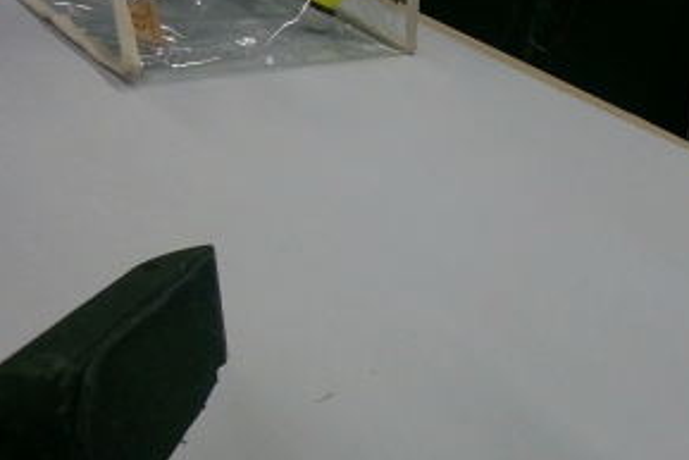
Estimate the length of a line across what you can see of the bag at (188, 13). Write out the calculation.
Physical span ≈ 27.7 cm
Edge pixels: (36, 13), (416, 13)
Span in the image = 416 - 36 = 380 px
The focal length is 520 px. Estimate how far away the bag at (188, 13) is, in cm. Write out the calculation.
Distance = focal length × physical span / span in the image = 520 × 27.7 / 380 = 37.9 cm
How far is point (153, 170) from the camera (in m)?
0.244
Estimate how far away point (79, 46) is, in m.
0.329
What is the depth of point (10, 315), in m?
0.166
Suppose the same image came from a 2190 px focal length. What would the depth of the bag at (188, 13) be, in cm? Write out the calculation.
Distance = focal length × physical span / span in the image = 2190 × 27.7 / 380 = 159.6 cm
